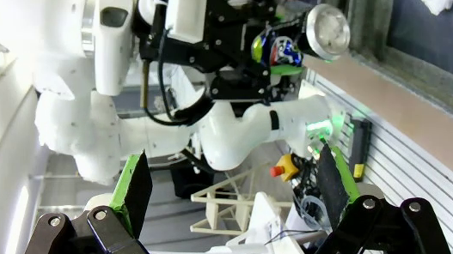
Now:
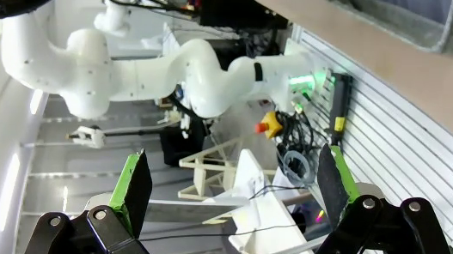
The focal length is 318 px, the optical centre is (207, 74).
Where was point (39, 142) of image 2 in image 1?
[48, 175]
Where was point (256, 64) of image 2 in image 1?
[272, 112]
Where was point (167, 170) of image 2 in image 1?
[177, 202]
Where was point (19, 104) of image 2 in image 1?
[27, 135]
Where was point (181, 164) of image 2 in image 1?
[193, 199]
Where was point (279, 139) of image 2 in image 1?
[296, 182]
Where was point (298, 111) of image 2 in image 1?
[315, 157]
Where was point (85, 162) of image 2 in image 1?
[95, 195]
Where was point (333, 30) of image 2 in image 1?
[355, 81]
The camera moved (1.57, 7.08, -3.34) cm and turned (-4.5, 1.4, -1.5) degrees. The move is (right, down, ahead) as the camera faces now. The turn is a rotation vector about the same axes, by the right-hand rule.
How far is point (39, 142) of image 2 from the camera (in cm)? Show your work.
Match in image 1: (48, 175)
Lens distortion: too large to triangulate
Depth ≈ 362.9 cm
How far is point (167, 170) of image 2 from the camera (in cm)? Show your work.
Match in image 1: (177, 202)
Lens distortion: too large to triangulate
Depth ≈ 402.2 cm
